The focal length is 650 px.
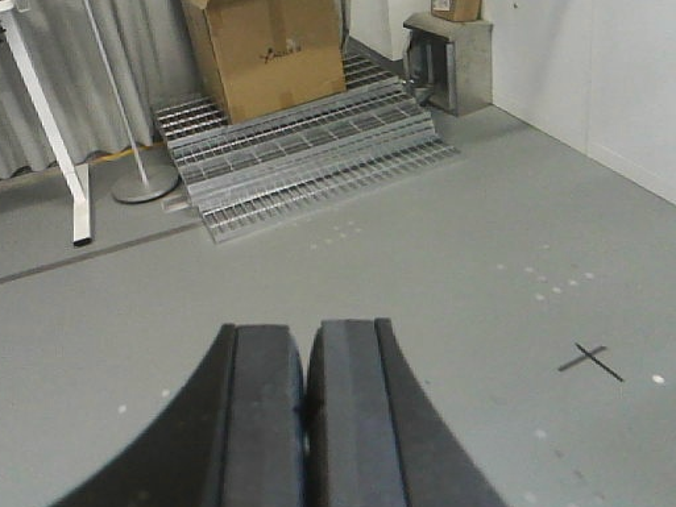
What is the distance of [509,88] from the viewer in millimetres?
2538

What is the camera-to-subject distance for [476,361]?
153.4 cm

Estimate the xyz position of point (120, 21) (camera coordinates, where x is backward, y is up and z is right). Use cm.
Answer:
(-250.4, 92.7, -86.7)

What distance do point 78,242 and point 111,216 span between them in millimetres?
183

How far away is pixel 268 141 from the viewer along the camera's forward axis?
7.626 ft

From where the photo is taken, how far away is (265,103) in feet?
7.669

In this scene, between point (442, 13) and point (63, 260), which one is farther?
point (442, 13)

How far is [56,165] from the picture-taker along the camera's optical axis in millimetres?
2677

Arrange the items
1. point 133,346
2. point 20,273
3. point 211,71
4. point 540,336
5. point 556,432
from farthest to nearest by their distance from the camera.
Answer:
1. point 211,71
2. point 20,273
3. point 133,346
4. point 540,336
5. point 556,432

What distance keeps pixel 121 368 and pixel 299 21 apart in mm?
1325

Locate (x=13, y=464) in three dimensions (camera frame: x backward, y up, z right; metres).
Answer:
(-1.445, -0.463, -0.713)

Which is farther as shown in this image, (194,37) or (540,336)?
(194,37)

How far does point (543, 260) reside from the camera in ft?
5.919

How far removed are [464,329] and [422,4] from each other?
177.7 centimetres

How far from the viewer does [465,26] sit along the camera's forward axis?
243.7cm

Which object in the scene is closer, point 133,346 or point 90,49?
point 133,346

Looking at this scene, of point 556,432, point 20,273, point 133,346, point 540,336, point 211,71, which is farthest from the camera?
point 211,71

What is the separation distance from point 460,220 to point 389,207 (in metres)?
0.239

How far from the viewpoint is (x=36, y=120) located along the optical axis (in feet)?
8.372

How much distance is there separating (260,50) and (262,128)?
0.928ft

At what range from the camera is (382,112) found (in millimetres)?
2400

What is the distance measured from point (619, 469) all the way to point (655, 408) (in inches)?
6.97

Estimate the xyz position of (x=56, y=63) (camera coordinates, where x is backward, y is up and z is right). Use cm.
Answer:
(-248.8, 75.3, -111.8)
